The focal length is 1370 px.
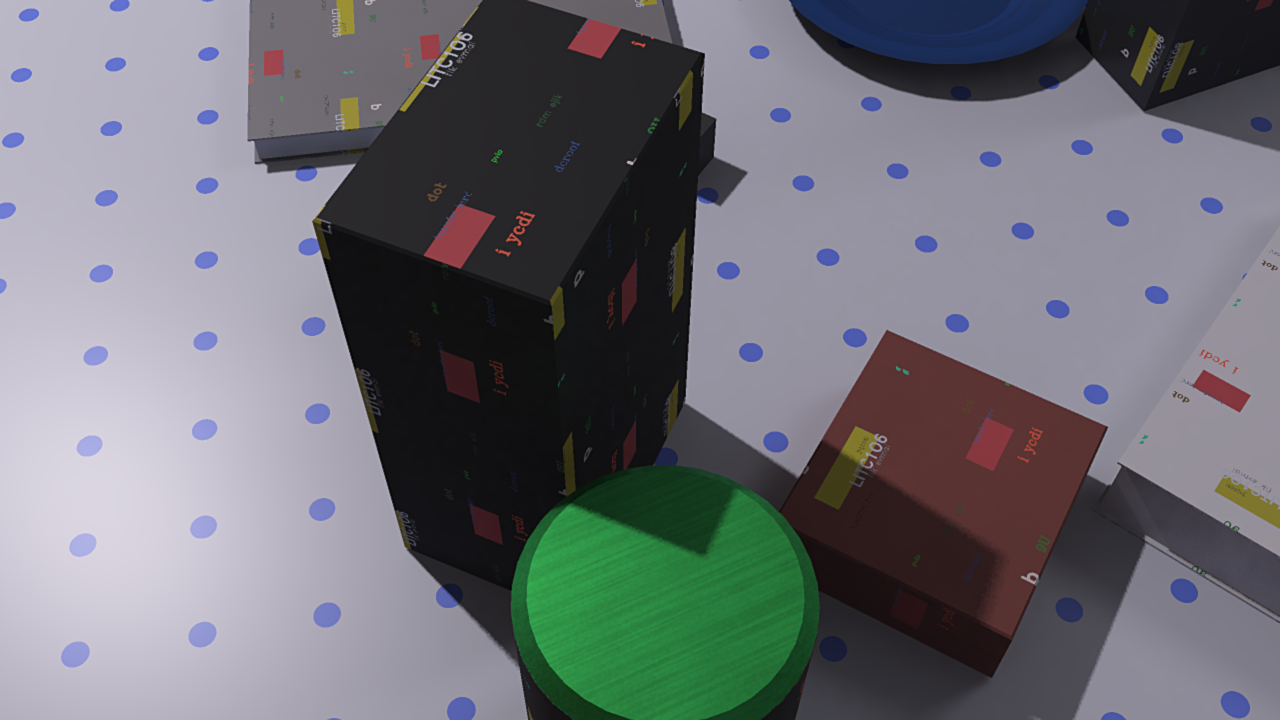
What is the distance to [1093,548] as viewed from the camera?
0.456 meters

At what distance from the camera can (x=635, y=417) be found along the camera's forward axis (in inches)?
16.66

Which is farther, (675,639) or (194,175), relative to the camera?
(194,175)

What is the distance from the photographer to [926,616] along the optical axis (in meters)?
0.421

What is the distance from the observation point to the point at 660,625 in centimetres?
32.0

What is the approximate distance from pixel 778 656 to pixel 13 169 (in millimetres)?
399

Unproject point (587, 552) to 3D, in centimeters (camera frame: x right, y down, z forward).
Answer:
(-1.3, 4.7, 33.1)

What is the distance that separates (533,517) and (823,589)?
0.347 feet

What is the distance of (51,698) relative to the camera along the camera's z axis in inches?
16.68

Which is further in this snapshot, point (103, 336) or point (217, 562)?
point (103, 336)

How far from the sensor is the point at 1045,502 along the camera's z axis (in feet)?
1.416

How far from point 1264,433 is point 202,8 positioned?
46.8 cm

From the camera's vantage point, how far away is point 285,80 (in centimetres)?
56.5

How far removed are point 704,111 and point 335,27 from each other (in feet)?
0.531

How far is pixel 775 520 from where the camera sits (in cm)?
33.7

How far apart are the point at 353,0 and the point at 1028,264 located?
30.6 centimetres

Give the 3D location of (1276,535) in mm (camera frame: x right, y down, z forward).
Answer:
(197, 54, 424)

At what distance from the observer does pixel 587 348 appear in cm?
34.7

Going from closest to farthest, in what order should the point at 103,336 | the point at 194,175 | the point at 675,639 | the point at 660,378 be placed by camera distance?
the point at 675,639 < the point at 660,378 < the point at 103,336 < the point at 194,175

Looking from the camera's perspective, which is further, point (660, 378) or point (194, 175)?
point (194, 175)

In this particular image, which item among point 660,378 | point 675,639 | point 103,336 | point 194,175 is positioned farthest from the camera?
point 194,175

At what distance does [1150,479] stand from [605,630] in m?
0.208

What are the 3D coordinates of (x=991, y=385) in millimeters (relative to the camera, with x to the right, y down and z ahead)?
(117, 9, 458)
